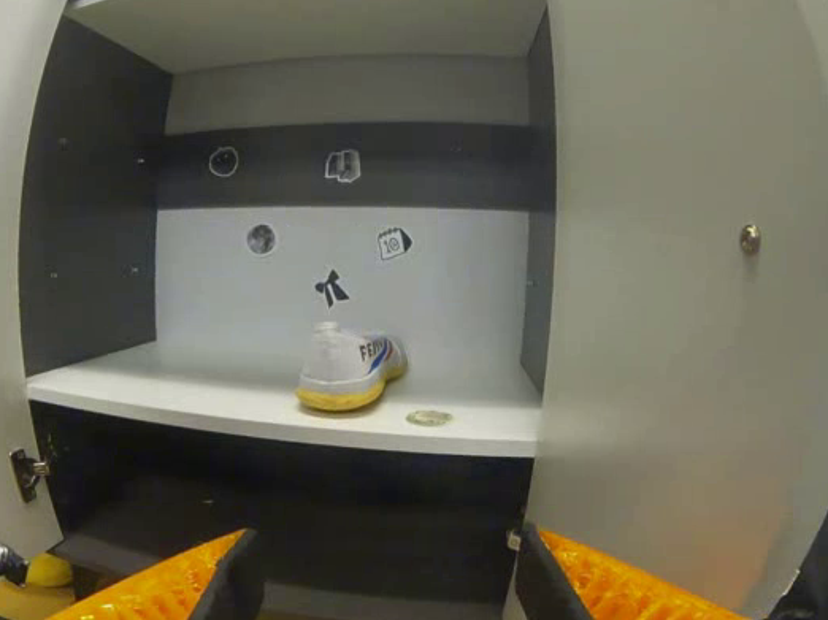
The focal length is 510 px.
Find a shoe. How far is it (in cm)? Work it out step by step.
Position in the image: (356, 360)
Opposite edges: (309, 362), (387, 381)
Size in pixels = √((387 - 309)² + (381 - 362)²) = 80 px
True size ≈ 6.8 cm
Depth = focal length × true size / size in pixels = 510 × 6.8 / 80 = 43.4 cm
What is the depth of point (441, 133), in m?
0.579
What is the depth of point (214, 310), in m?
0.643
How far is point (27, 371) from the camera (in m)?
0.403
